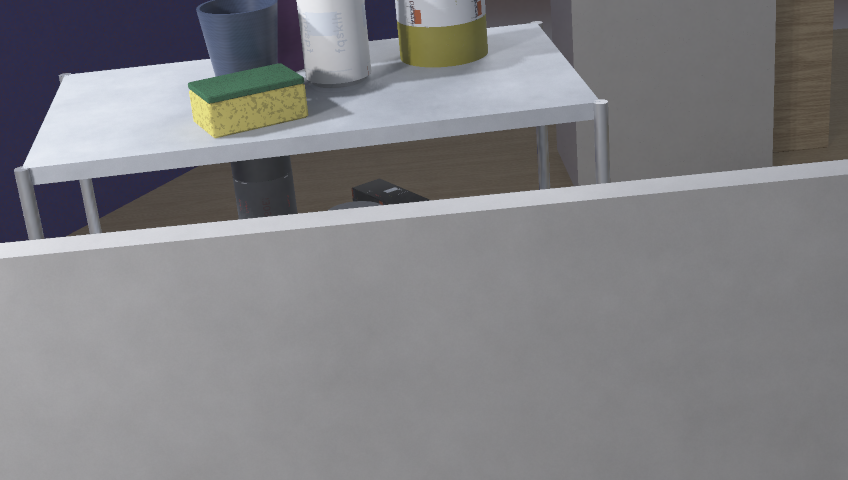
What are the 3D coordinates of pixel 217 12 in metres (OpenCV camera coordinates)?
(-0.194, -0.213, 1.259)

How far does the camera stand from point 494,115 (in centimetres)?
115.7

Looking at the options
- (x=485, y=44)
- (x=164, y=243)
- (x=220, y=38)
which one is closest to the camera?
(x=164, y=243)

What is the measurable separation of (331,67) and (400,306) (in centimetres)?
60.9

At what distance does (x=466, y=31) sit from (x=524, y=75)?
8.1 centimetres

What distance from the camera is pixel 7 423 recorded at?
0.692 metres

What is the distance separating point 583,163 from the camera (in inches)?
169.10

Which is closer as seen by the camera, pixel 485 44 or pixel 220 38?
pixel 220 38

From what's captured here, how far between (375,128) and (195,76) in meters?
0.277

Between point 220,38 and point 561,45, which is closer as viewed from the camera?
point 220,38

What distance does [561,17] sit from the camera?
432.6 cm

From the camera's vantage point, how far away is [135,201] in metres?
4.638

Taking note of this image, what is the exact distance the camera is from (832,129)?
4727 mm

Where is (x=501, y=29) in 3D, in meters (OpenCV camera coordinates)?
(0.082, -0.221, 1.411)

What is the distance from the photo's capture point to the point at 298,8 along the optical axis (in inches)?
49.21

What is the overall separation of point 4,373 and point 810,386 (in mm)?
420

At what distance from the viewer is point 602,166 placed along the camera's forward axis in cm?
118.1
